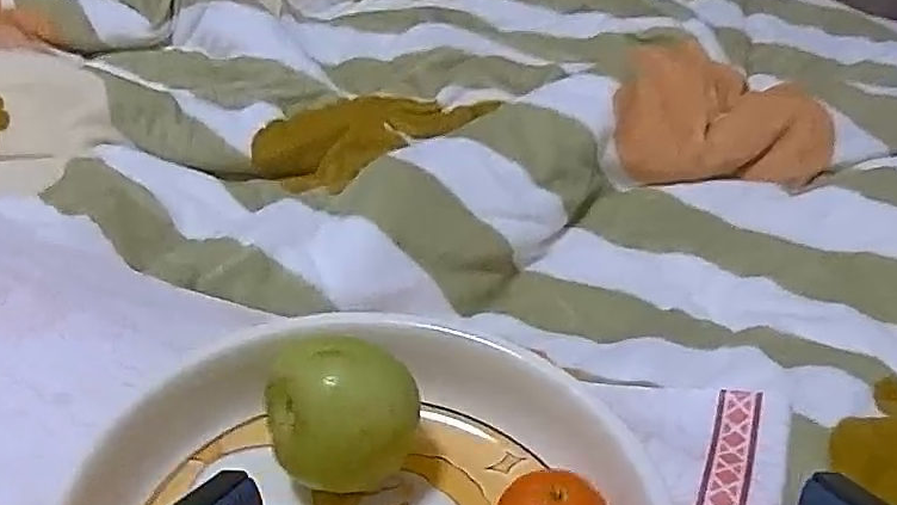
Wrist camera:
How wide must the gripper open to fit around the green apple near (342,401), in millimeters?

51 millimeters

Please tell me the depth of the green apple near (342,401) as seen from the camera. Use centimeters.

27.8 centimeters

